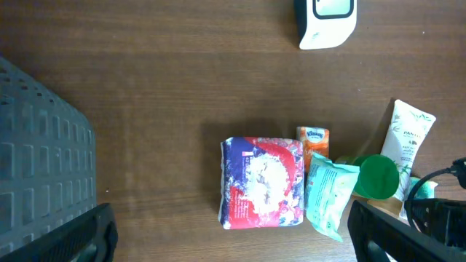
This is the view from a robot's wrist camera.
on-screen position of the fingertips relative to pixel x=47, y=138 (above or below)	Below.
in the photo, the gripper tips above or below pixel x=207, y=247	Above.
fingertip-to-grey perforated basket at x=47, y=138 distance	24.6 centimeters.
